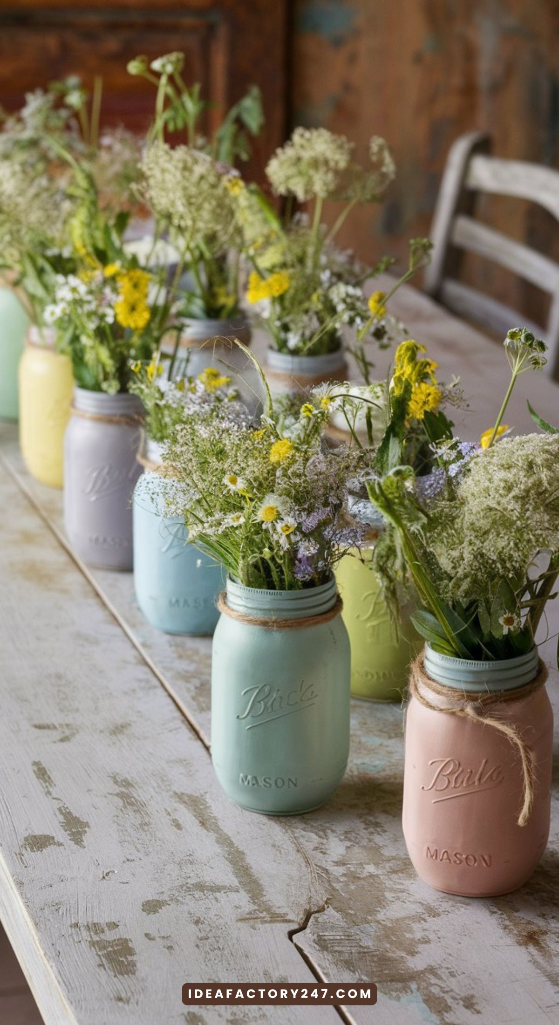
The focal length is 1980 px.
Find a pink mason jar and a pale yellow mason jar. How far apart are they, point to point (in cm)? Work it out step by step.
Pink mason jar: pixel (478, 772), depth ~ 131.8 cm
Pale yellow mason jar: pixel (43, 405), depth ~ 199.7 cm
Gap in the image plane ~ 46.5 cm
Depth gap = 199.7 - 131.8 = 67.9 cm
Total distance = sqrt(gap in the image plane**2 + depth gap**2) = sqrt(46.5**2 + 67.9**2) = 82.3 cm
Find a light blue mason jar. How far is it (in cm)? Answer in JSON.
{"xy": [281, 698], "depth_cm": 140.5}
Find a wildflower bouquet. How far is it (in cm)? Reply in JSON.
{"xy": [196, 183], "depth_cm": 173.6}
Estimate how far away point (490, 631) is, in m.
1.305
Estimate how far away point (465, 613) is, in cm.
131.2
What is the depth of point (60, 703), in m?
1.591
